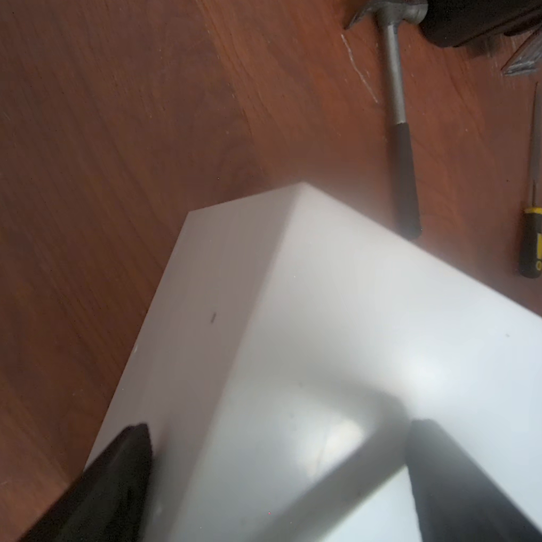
Q1. Determine the axial distance between the fingertips and the hammer. [mm] Answer in JSON.
A1. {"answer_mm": 229}

Q2. What's the straight-line gap from fingertip to the yellow-and-black screwdriver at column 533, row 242, in mm? Answer in JSON.
A2. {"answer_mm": 330}

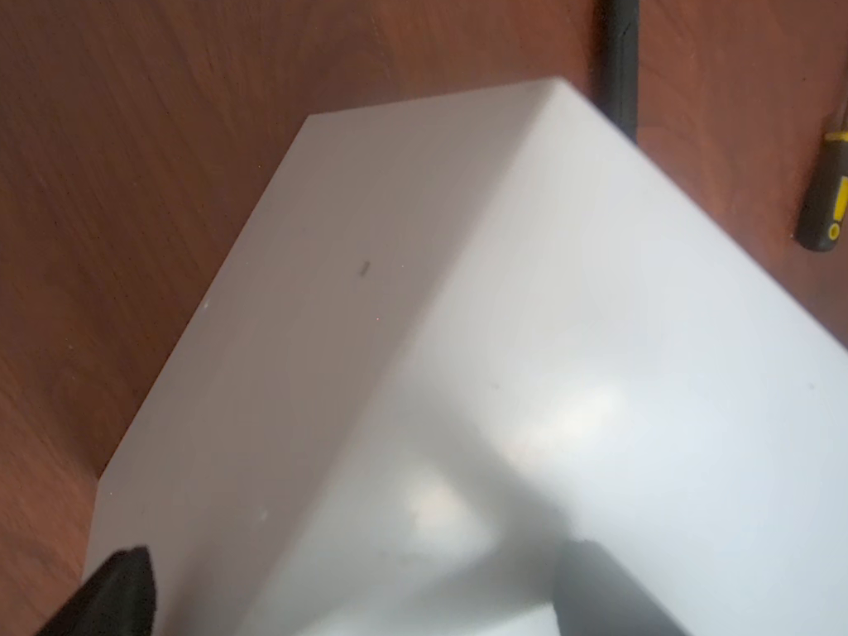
Q3. Determine the axial distance between the fingertips and the yellow-handled screwdriver. [mm] Answer in JSON.
A3. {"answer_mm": 213}

